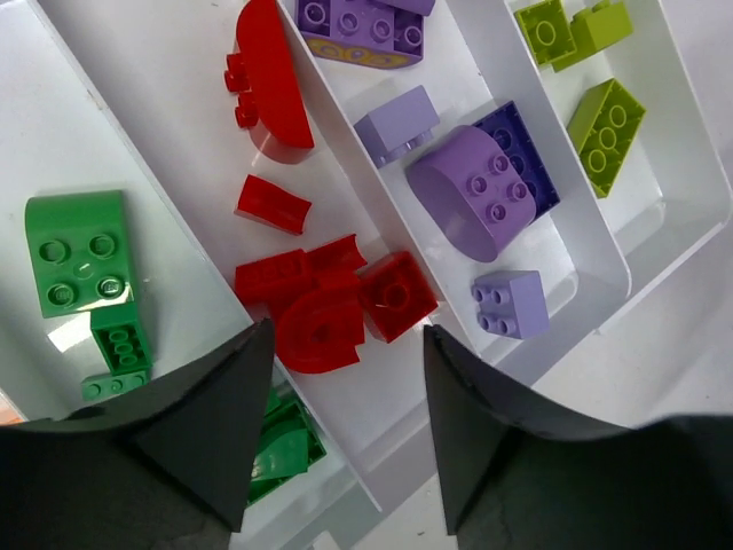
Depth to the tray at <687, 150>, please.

Depth: 27.7 cm.

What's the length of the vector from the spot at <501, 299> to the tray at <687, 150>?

I'd say 16.9 cm.

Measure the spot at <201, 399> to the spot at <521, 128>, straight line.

Best guess: 22.6 cm.

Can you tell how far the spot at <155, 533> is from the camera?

The camera is 7.0 cm from the spot at <155, 533>.

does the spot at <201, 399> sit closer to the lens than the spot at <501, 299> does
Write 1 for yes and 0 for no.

1

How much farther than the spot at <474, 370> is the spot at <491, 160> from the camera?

10.5 cm behind.

